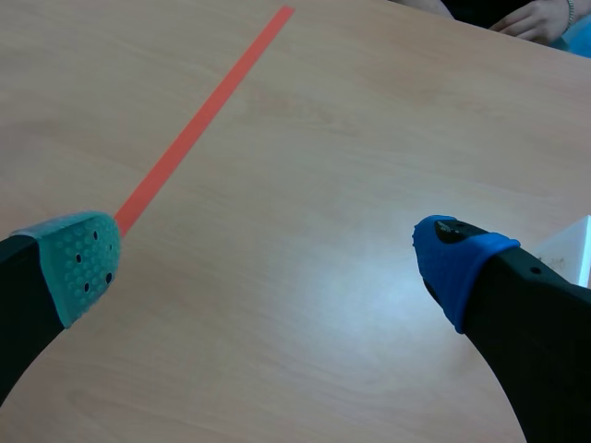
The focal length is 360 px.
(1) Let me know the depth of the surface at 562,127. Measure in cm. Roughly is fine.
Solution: 44 centimeters
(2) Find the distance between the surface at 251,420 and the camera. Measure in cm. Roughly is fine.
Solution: 25 centimeters
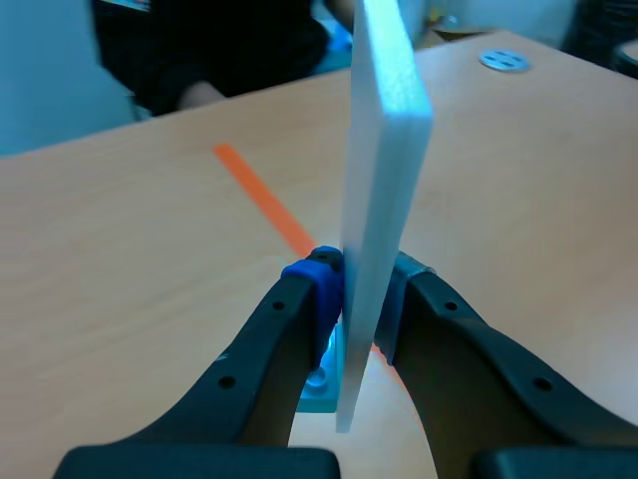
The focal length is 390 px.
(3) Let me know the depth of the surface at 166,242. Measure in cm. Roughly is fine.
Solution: 34 centimeters
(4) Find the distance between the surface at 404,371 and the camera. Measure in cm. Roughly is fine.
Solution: 11 centimeters
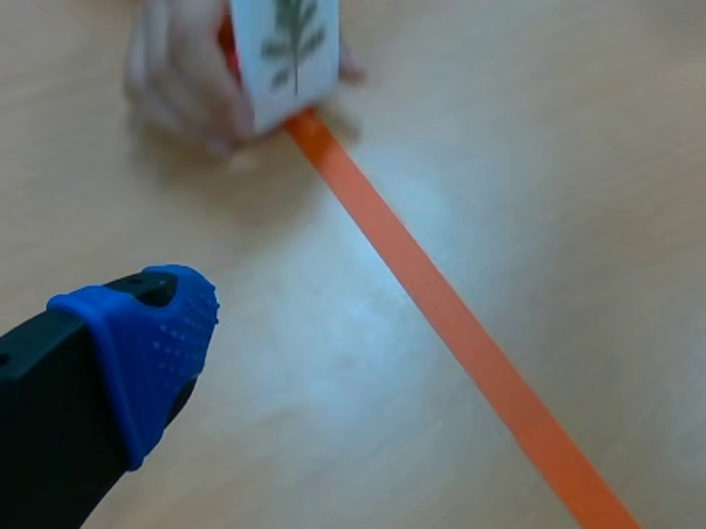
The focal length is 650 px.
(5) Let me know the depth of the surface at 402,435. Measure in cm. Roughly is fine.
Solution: 26 centimeters
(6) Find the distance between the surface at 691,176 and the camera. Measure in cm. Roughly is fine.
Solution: 33 centimeters
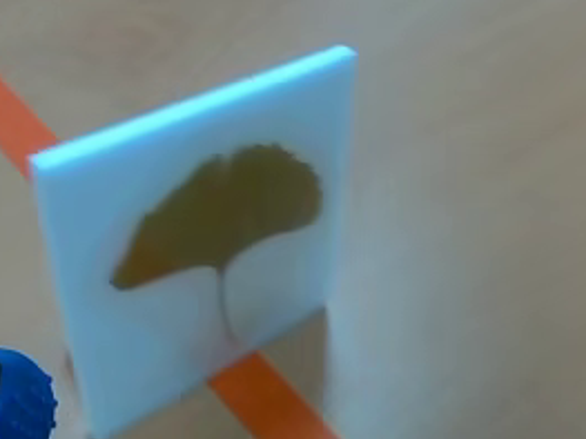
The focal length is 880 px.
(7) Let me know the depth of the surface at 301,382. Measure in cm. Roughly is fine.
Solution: 26 centimeters
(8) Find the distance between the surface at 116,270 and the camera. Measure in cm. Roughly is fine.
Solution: 21 centimeters
